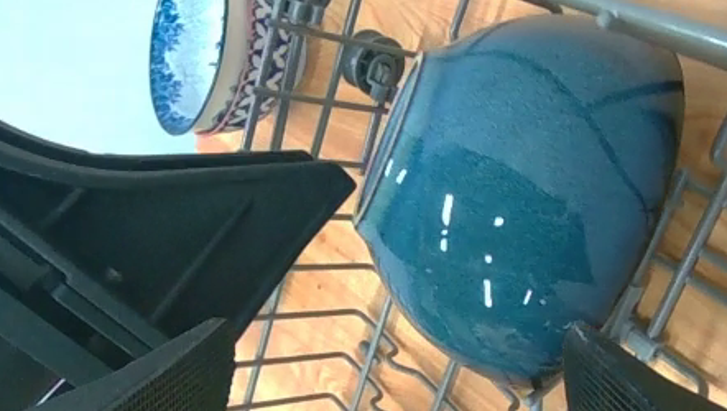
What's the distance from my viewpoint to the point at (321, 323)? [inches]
That's 17.3 in.

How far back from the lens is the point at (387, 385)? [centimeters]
Its depth is about 38.1 cm.

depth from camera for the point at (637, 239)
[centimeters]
18.0 cm or so.

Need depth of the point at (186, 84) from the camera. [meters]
The camera is 0.492 m from the point at (186, 84).

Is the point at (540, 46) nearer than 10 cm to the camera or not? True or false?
False

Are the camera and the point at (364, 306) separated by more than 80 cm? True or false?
False

